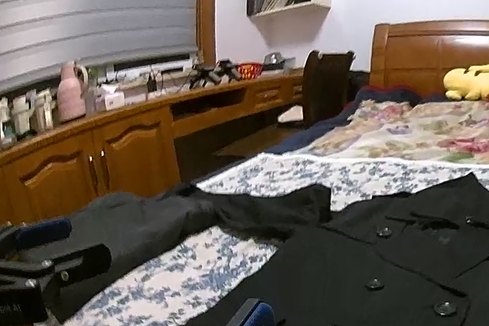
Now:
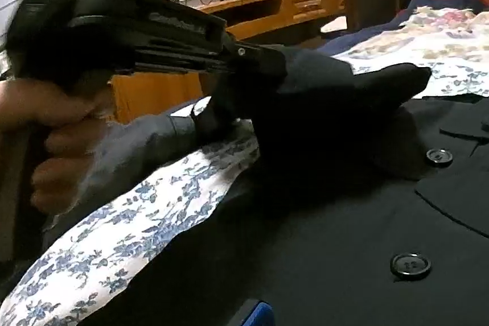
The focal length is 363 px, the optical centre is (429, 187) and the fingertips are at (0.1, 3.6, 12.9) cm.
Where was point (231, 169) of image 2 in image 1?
[256, 238]
